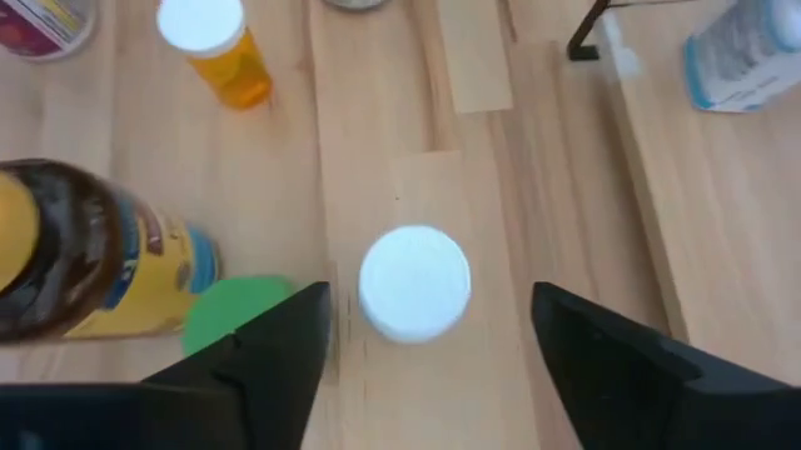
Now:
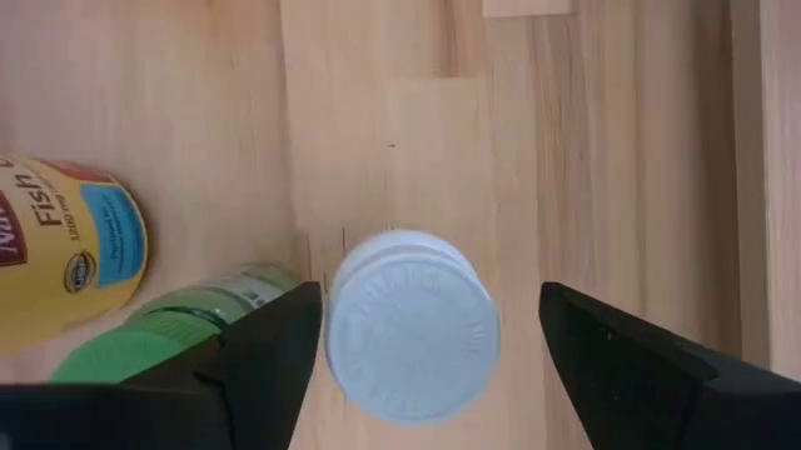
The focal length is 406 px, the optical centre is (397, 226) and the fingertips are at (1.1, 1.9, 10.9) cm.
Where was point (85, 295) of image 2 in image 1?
[183, 294]
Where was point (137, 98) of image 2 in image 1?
[218, 175]
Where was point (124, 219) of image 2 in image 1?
[206, 251]
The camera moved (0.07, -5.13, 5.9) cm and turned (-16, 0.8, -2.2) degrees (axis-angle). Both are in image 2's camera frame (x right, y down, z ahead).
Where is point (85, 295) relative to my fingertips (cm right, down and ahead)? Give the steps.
Same point in image 1: (183, 294)
Lens distortion: small
Without the rotation = (183, 294) rotated by (16, -0.8, 2.2) degrees = (176, 171)
Disparity in y = 171 - 295 = -124 px
Pixels from centre = 171 - 226 = -55 px
Depth = (focal length · move down - pixels from centre · move ahead) / disparity = (406 · (-5.13) - (-55) · 5.9) / (-124) = (-2082.78 - (-324.5)) / (-124) = -1758.28 / (-124) = 14.2 cm
Right of the camera = (x - centre x) · depth / focal length = (85 - 397) · 14.2 / 406 = -10.9 cm
Down from the camera = (y - centre y) · depth / focal length = (295 - 226) · 14.2 / 406 = 2.4 cm
From the fingertips = (right, down, depth) - fingertips = (-10.9, 2.4, 14.2) - (1.1, 1.9, 10.9) = (-12.0, 0.5, 3.3) cm
Would the fingertips close on that exact spot? no
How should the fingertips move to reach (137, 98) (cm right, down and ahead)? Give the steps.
Same point in image 1: (218, 175)
Lens distortion: small
Without the rotation = (218, 175) rotated by (16, -0.8, 2.2) degrees = (201, 44)
Disparity in x = 201 - 137 = 64 px
Pixels from centre = 201 - 397 = -196 px
Depth = (focal length · move right - pixels from centre · move ahead) / disparity = (406 · 0.07 - (-196) · 5.9) / 64 = (28.42 - (-1156.4)) / 64 = 1184.82 / 64 = 18.5 cm
Right of the camera ≈ -12.0 cm
Down from the camera ≈ -6.0 cm
From the fingertips = (right, down, depth) - fingertips = (-12.0, -6.0, 18.5) - (1.1, 1.9, 10.9) = (-13.1, -7.9, 7.6) cm
Would the fingertips close on that exact spot? no
